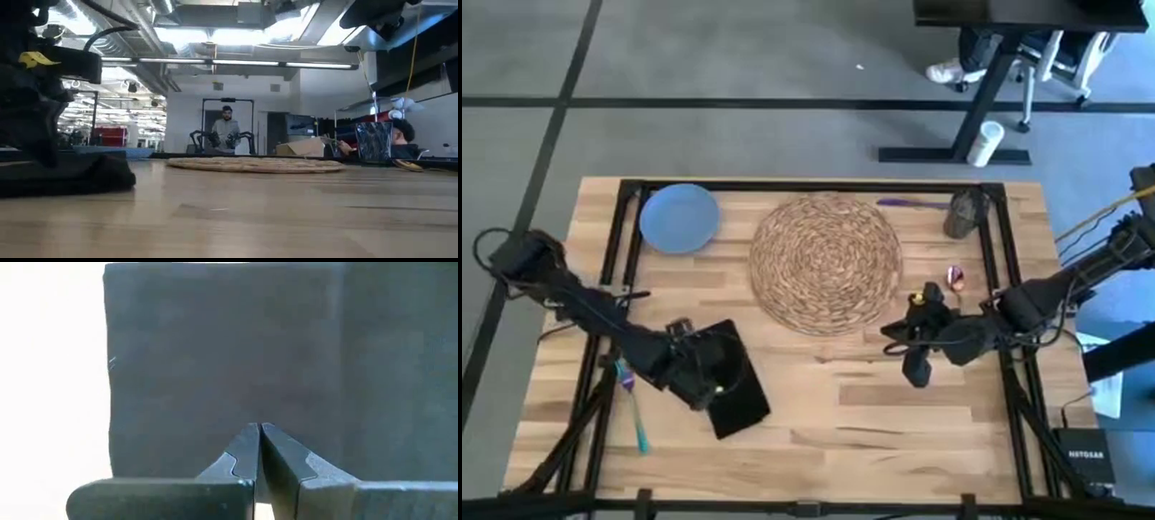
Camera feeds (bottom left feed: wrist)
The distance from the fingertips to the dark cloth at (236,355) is 3.7 cm.
